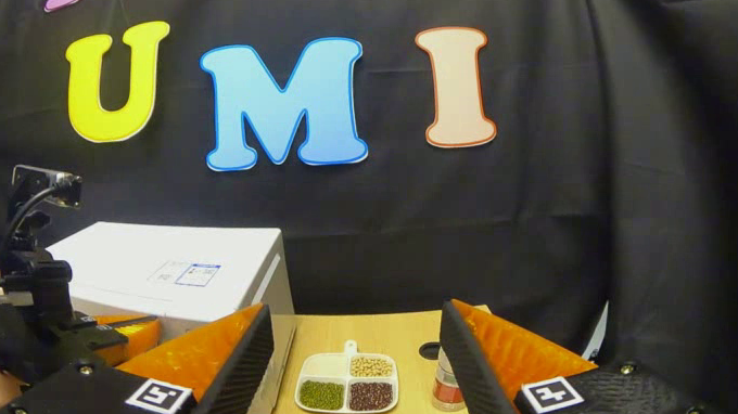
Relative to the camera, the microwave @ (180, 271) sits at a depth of 40.1 centimetres.
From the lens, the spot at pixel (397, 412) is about 43.1 centimetres away.
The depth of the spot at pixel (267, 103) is 63.7 centimetres.
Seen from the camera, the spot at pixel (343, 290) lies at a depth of 75.1 centimetres.
